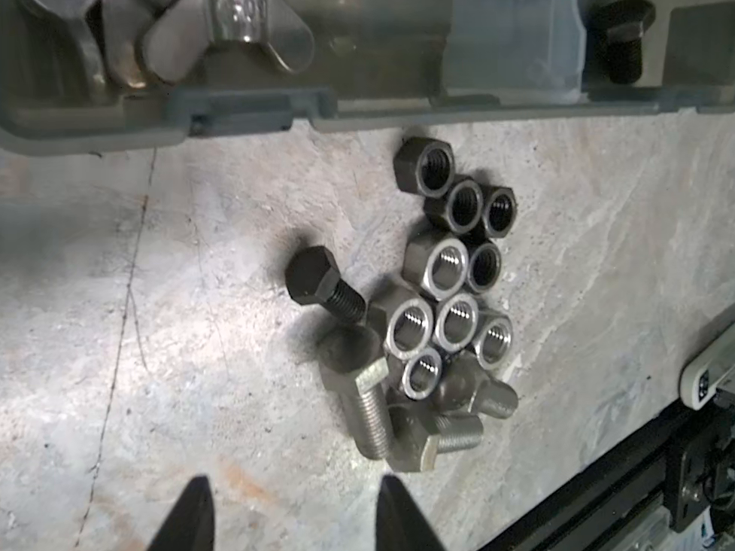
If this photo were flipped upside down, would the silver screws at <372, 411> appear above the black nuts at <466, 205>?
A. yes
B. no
A. yes

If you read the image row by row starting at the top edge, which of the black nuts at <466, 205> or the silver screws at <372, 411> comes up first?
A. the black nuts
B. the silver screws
A. the black nuts

